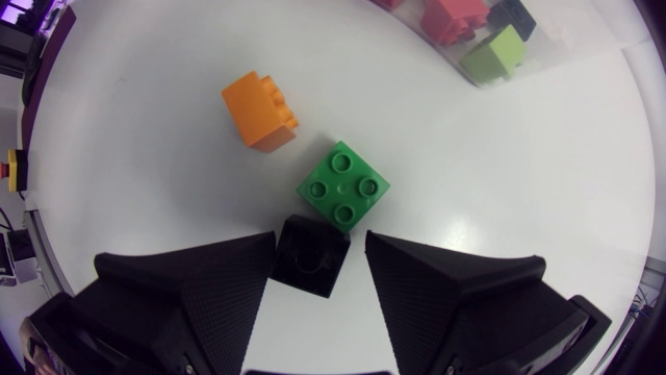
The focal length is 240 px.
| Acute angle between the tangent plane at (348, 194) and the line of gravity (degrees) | 86 degrees |
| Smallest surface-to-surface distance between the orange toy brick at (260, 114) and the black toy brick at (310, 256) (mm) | 33 millimeters |
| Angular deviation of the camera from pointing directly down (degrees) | 4 degrees |
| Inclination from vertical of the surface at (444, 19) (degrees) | 1 degree |
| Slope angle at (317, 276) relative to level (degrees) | 1 degree |
